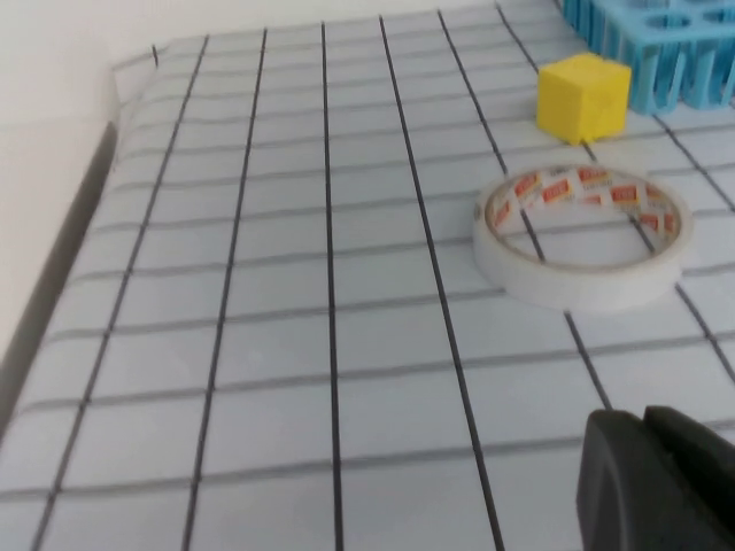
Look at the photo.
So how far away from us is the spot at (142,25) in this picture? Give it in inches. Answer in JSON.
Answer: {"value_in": 25.3}
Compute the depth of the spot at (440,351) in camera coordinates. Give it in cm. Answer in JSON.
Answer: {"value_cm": 30.4}
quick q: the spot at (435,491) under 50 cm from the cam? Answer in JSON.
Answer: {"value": true}
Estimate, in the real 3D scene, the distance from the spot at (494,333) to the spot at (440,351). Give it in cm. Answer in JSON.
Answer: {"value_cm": 2.7}
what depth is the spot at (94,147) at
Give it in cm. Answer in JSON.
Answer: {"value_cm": 62.6}
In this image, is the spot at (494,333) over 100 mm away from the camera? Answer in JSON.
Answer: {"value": true}
